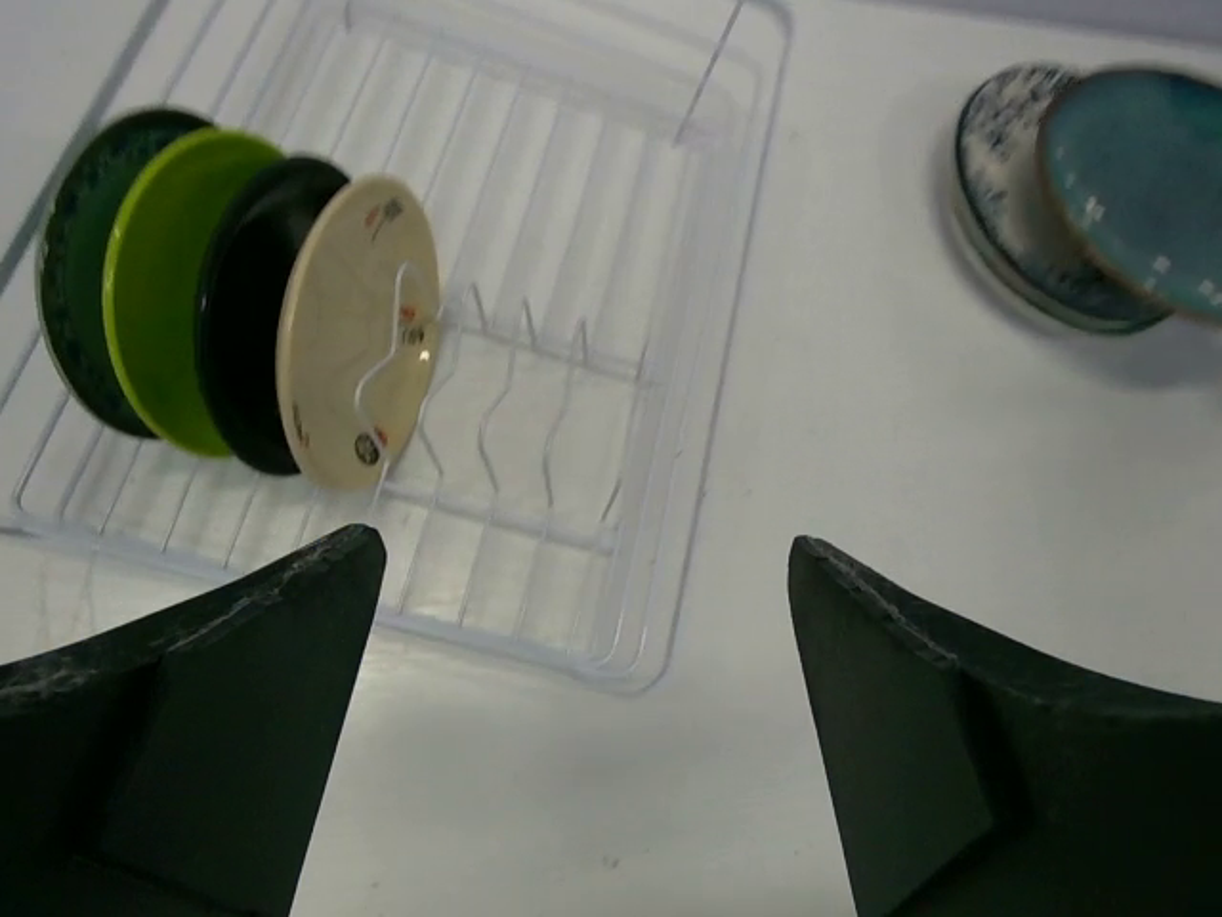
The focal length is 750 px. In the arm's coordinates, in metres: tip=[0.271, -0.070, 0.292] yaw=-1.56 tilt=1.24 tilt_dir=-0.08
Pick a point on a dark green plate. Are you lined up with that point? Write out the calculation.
Dark green plate: at (104, 172)
Spot straight below the gripper: (477, 663)
Gap right in the image ≈ -0.169 m
Gap up in the image ≈ 0.174 m
Image right, in the arm's axes = (cos(yaw), sin(yaw)) = (cos(-1.56), sin(-1.56)) = (0.011, -1.000)
Image up, in the arm's axes = (-sin(yaw), cos(yaw)) = (1.000, 0.011)
Move = gap right * image right + gap up * image up = -0.169 * (0.011, -1.000) + 0.174 * (1.000, 0.011) = (0.172, 0.171) m
Target = tip + move = (0.271, -0.070) + (0.172, 0.171) = (0.443, 0.101) m
Distance to move = sqrt(0.172^2 + 0.171^2) = 0.243 m
Lined up (within 0.02 m)? 0.243 >= 0.02, so no
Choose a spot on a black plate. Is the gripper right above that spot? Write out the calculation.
Black plate: at (270, 218)
Spot straight below the gripper: (477, 663)
Gap right in the image ≈ -0.107 m
Gap up in the image ≈ 0.169 m
Image right, in the arm's axes = (cos(yaw), sin(yaw)) = (cos(-1.56), sin(-1.56)) = (0.011, -1.000)
Image up, in the arm's axes = (-sin(yaw), cos(yaw)) = (1.000, 0.011)
Move = gap right * image right + gap up * image up = -0.107 * (0.011, -1.000) + 0.169 * (1.000, 0.011) = (0.168, 0.109) m
Target = tip + move = (0.271, -0.070) + (0.168, 0.109) = (0.439, 0.039) m
Distance to move = sqrt(0.168^2 + 0.109^2) = 0.200 m
Lined up (within 0.02 m)? 0.200 >= 0.02, so no
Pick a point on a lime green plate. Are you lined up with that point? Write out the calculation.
Lime green plate: at (172, 211)
Spot straight below the gripper: (477, 663)
Gap right in the image ≈ -0.143 m
Gap up in the image ≈ 0.163 m
Image right, in the arm's axes = (cos(yaw), sin(yaw)) = (cos(-1.56), sin(-1.56)) = (0.011, -1.000)
Image up, in the arm's axes = (-sin(yaw), cos(yaw)) = (1.000, 0.011)
Move = gap right * image right + gap up * image up = -0.143 * (0.011, -1.000) + 0.163 * (1.000, 0.011) = (0.161, 0.145) m
Target = tip + move = (0.271, -0.070) + (0.161, 0.145) = (0.432, 0.075) m
Distance to move = sqrt(0.161^2 + 0.145^2) = 0.217 m
Lined up (within 0.02 m)? 0.217 >= 0.02, so no
